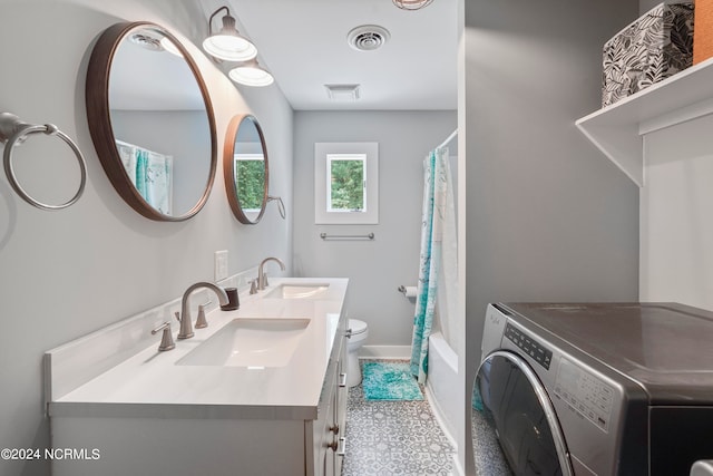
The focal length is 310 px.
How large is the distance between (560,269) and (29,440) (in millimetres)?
1758

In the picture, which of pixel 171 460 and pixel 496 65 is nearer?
pixel 171 460

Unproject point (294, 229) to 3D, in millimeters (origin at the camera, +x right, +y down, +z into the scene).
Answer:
(-580, -84, 2916)

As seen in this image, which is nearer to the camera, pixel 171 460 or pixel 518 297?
pixel 171 460

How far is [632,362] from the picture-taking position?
2.00ft

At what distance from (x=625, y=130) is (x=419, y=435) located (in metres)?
1.89

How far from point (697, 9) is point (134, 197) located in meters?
1.60

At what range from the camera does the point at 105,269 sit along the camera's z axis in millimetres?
797

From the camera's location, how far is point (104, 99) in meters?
0.76

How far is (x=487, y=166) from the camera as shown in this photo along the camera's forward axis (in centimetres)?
137

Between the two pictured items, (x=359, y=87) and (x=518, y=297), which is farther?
(x=359, y=87)

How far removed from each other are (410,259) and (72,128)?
8.31 ft

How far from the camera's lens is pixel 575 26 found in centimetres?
137

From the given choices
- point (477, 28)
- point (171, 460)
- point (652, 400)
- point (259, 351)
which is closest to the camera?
point (652, 400)

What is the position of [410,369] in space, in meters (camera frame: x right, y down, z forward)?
(0.45, 1.10, 2.59)

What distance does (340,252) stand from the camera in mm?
2930

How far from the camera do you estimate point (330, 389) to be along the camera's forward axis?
0.87 metres

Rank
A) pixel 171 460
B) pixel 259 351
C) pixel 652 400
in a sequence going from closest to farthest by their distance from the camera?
pixel 652 400
pixel 171 460
pixel 259 351

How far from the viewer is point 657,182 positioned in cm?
128

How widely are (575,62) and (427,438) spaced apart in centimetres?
209

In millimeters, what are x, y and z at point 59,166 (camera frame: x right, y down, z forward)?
(-652, -156, 682)

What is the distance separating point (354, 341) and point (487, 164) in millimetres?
1573

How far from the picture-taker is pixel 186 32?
117 centimetres
